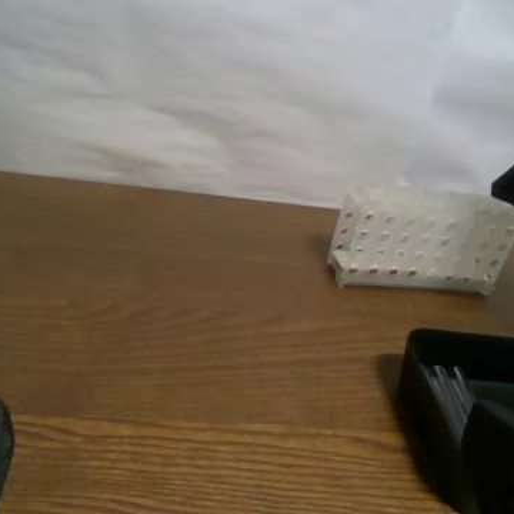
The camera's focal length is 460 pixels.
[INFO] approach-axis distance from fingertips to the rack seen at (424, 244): 0.366 meters.
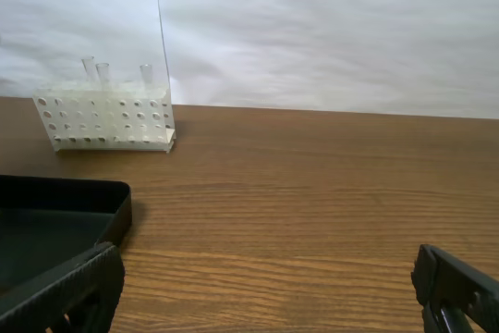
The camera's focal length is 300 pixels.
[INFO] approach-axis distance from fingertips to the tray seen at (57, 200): 0.209 meters.
